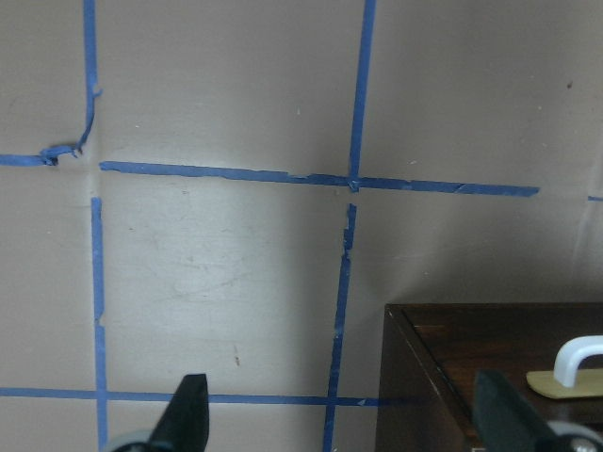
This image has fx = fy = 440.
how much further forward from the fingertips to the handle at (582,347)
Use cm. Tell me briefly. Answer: 13.0 cm ahead.
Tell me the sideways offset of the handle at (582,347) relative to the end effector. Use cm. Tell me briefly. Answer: Roughly 17.6 cm right for the handle at (582,347).
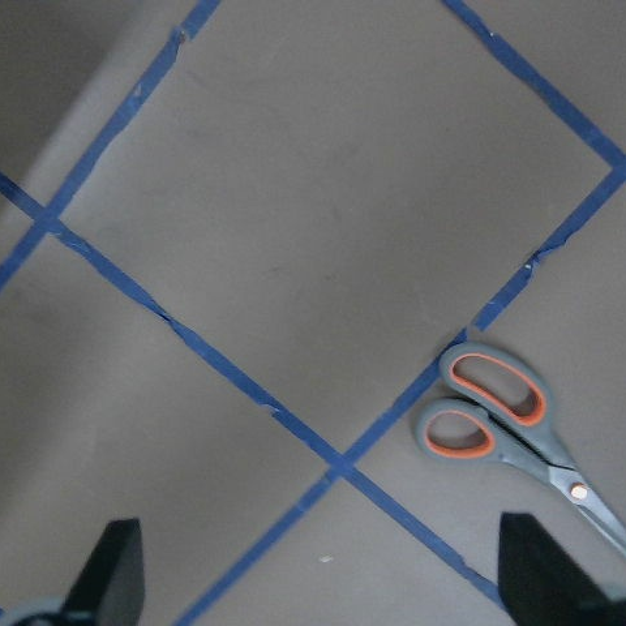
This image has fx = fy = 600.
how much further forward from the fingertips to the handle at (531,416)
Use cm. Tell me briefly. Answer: 20.5 cm ahead.
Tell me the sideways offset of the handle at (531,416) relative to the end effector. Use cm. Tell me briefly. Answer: Roughly 14.5 cm right for the handle at (531,416).
